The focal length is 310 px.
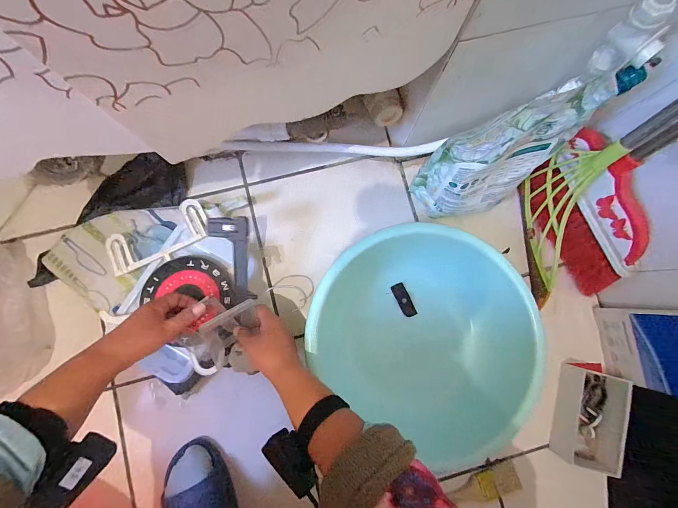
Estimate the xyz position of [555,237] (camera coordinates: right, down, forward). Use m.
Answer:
(0.381, -0.029, 0.540)

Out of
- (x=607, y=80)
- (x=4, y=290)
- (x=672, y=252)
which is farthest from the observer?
(x=672, y=252)

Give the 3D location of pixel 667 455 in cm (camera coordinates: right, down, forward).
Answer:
(54.8, 33.5, 51.3)

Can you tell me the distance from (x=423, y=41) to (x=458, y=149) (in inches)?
7.43

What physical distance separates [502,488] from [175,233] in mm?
746

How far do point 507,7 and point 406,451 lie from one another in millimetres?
558

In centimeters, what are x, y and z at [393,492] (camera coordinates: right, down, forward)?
(4.7, 20.8, 26.8)

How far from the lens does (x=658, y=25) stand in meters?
0.310

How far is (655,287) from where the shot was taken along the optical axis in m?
0.593

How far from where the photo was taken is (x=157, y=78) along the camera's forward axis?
19.0 cm

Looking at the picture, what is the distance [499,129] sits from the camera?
1.235ft

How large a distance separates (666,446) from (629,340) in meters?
0.172

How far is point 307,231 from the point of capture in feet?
1.948

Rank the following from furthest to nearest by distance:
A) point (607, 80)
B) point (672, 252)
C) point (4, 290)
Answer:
point (672, 252)
point (4, 290)
point (607, 80)

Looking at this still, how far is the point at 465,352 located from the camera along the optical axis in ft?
1.902

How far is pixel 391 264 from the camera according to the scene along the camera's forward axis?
59.2 centimetres

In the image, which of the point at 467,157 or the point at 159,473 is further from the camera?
the point at 159,473

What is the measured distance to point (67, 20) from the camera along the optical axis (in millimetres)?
143

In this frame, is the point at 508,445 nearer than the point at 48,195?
Yes

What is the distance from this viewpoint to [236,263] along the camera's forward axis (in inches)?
19.03

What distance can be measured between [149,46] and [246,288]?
36.4 centimetres

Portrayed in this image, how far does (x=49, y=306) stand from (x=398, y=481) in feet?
2.173
